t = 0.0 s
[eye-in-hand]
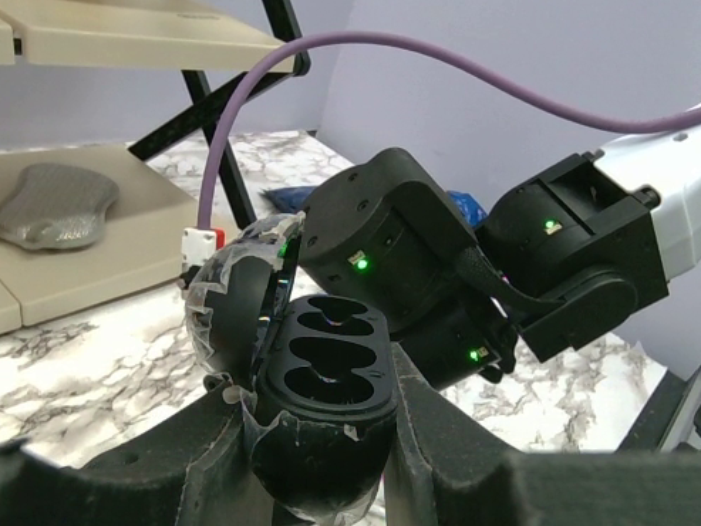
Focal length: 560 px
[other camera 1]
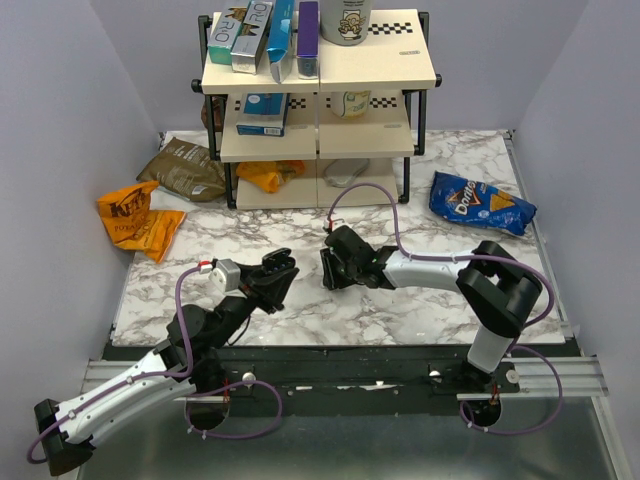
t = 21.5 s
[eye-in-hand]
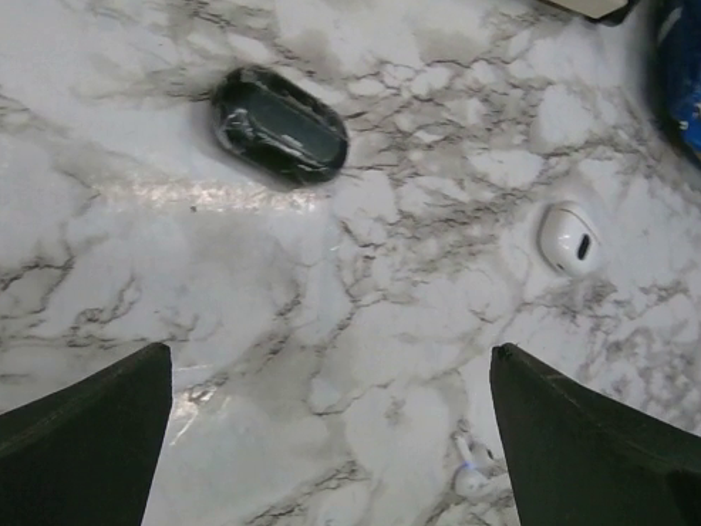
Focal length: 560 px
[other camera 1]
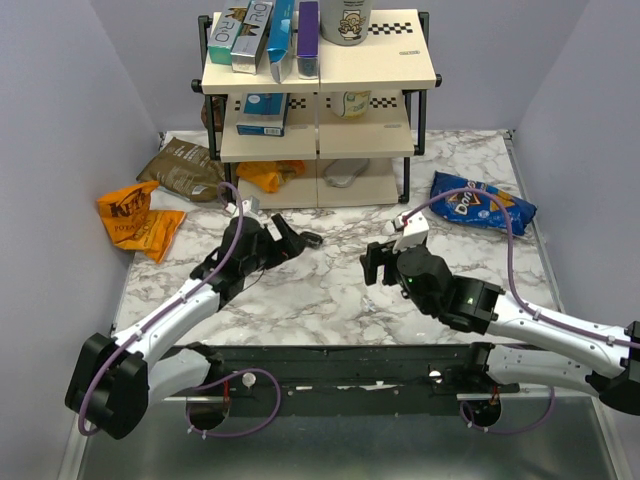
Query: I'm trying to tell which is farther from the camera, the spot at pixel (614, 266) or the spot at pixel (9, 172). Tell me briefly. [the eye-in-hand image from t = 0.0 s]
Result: It's the spot at pixel (9, 172).
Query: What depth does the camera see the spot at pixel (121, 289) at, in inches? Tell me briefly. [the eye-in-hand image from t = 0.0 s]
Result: It's about 19.5 inches away.
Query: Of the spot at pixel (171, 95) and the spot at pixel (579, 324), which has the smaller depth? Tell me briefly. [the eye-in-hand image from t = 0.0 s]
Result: The spot at pixel (579, 324).
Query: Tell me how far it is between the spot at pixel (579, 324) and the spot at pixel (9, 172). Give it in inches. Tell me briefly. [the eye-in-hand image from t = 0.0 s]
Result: The distance is about 22.5 inches.
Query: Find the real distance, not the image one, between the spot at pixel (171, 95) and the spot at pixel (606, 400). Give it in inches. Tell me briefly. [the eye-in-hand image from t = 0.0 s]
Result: That's roughly 26.7 inches.
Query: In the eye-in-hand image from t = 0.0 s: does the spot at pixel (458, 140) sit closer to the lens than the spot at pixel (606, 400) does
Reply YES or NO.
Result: NO
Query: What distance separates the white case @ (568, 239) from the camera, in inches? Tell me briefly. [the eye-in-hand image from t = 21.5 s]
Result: Looks like 14.8 inches.
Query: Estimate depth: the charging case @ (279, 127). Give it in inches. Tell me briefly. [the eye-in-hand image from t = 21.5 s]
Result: 9.3 inches, roughly.
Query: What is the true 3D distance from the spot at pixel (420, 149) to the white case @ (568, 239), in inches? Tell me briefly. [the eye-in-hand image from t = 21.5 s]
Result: About 5.1 inches.
